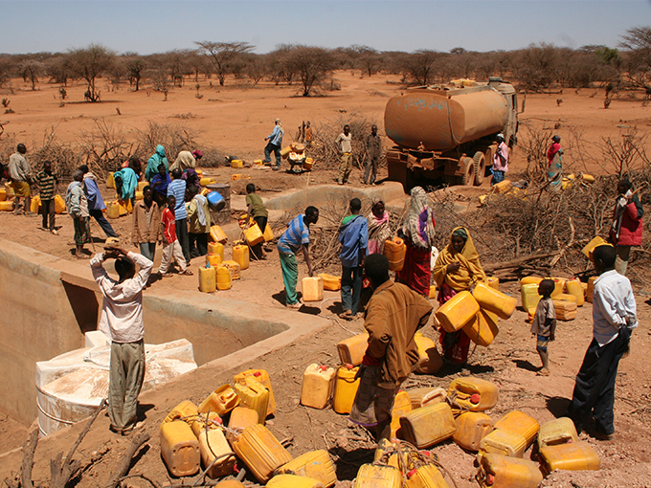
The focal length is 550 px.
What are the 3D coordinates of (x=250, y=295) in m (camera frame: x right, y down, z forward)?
(-1.13, 0.77, 8.32)

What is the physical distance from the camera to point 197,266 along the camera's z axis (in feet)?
29.7

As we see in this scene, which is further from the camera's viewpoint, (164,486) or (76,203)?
(76,203)

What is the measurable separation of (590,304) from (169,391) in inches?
219

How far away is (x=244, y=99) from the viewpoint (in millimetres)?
36594

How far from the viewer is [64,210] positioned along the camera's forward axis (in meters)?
12.5

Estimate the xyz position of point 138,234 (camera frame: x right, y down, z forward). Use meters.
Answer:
(-2.70, -0.13, 7.95)

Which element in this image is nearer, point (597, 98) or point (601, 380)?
point (601, 380)

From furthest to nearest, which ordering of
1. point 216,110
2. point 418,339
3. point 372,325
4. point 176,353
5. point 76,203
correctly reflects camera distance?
point 216,110 > point 76,203 > point 176,353 > point 418,339 > point 372,325

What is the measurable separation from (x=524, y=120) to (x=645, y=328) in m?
18.9

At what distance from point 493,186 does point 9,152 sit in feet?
44.0

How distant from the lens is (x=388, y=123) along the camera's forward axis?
552 inches

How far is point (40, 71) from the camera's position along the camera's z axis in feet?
178

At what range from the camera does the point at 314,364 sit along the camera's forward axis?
16.3 feet

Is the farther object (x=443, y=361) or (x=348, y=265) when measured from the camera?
(x=348, y=265)

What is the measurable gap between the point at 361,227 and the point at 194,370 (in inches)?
99.8

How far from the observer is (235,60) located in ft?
179

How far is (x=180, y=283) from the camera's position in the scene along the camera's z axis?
8383 millimetres

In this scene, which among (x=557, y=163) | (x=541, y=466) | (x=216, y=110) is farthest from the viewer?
(x=216, y=110)

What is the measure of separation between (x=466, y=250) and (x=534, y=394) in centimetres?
146

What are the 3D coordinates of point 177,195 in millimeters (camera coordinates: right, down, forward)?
(-2335, -763, 8703)

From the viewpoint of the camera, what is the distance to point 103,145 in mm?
17484

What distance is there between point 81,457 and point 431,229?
406 cm
